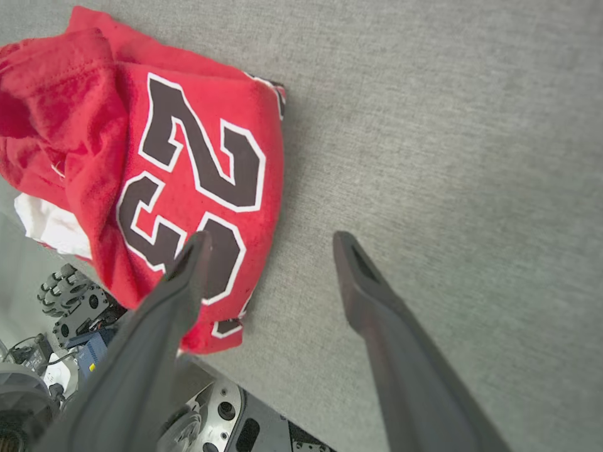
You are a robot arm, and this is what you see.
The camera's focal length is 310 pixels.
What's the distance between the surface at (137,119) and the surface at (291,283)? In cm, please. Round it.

About 12 cm, straight-line.

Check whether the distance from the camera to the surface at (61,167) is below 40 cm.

Yes

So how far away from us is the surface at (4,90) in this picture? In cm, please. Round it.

Around 14 cm.

